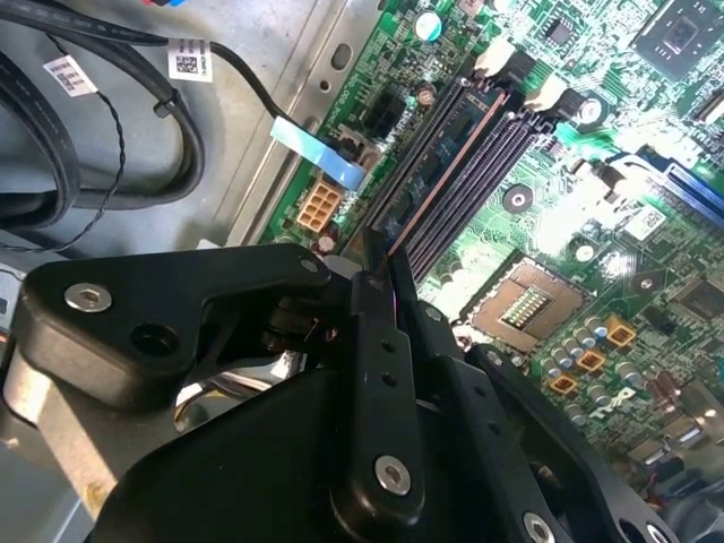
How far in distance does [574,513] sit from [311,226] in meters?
0.122

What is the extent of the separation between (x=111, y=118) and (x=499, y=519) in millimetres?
189

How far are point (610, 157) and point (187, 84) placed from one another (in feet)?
0.513

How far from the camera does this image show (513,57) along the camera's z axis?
5.27 inches

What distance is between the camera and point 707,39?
0.146m

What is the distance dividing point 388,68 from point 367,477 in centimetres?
13.3

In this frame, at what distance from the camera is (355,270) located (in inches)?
5.26

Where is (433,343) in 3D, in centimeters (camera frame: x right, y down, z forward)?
(1.8, 1.8, 10.9)

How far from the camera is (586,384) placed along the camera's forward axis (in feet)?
0.745

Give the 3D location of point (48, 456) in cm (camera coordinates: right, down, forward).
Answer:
(-5.2, 3.1, 7.3)

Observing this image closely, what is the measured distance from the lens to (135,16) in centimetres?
15.5

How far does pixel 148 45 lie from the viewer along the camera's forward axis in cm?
14.5

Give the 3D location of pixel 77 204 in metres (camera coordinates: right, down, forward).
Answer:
(-0.112, -0.026, 0.176)

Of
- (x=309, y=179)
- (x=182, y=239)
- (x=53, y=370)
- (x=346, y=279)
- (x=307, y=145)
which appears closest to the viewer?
(x=53, y=370)

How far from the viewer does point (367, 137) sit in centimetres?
16.1

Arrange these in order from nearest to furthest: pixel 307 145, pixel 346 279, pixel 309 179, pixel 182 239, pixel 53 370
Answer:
pixel 53 370 < pixel 346 279 < pixel 307 145 < pixel 309 179 < pixel 182 239

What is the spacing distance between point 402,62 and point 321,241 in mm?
69

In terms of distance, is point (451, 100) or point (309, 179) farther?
point (309, 179)

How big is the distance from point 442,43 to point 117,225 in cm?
15.6

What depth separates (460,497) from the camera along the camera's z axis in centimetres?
7.1

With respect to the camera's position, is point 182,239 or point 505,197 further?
point 182,239

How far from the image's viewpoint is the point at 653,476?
0.232 metres

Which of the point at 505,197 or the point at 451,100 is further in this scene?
the point at 505,197
